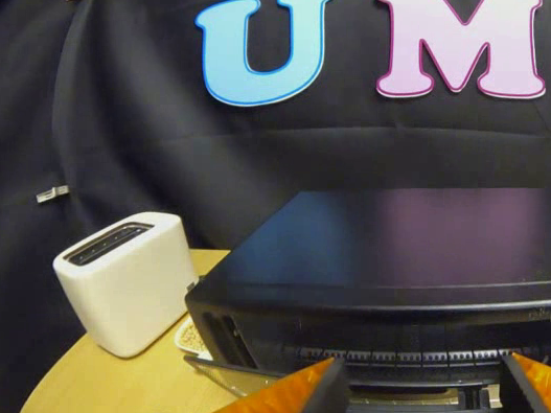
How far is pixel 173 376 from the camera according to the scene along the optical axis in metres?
0.369

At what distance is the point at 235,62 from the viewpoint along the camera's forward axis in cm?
71.7

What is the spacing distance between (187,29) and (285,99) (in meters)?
0.363

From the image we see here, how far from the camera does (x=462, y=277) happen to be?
6.41 inches

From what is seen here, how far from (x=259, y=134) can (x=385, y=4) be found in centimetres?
41.7

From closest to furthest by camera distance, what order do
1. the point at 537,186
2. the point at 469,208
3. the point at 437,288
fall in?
the point at 437,288 → the point at 469,208 → the point at 537,186

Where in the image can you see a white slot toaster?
(125, 281)

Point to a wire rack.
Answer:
(411, 356)

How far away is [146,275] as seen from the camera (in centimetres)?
44.4

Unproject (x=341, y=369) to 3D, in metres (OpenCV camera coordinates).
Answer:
(0.023, 0.080, 0.132)

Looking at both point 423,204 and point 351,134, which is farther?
point 351,134

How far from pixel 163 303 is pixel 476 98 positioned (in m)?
0.710

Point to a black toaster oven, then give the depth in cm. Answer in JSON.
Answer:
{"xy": [432, 254], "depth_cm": 19.7}

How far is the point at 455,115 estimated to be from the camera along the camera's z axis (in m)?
0.607

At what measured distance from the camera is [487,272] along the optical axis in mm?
161

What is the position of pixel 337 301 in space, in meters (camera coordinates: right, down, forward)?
(0.030, 0.056, 0.170)

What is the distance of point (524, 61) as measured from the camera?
522mm

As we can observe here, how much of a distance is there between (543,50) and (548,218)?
0.595 m

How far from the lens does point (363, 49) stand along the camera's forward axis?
2.067 ft

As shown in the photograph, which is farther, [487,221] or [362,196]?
[362,196]
